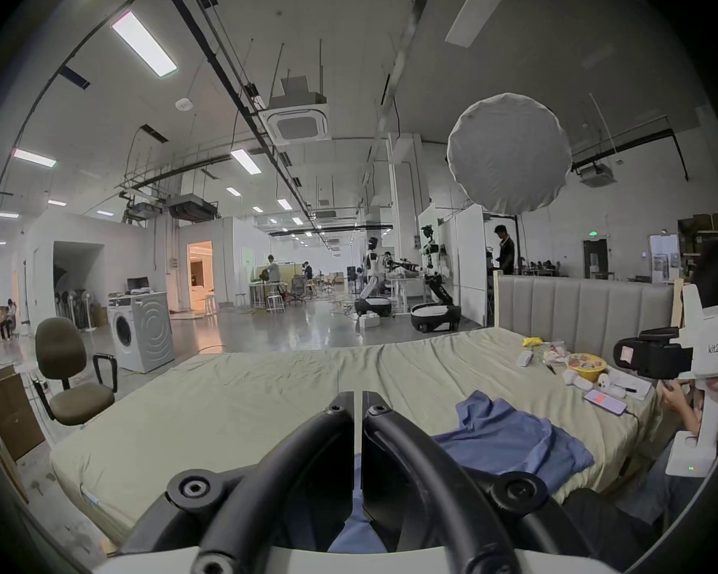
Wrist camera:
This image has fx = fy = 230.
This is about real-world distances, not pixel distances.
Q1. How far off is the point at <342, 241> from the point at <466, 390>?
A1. 7.42m

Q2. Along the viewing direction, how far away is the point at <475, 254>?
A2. 3.09m

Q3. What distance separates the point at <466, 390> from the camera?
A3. 0.69m

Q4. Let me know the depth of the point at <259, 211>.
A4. 7.67m

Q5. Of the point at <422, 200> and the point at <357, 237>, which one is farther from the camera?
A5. the point at <357, 237>

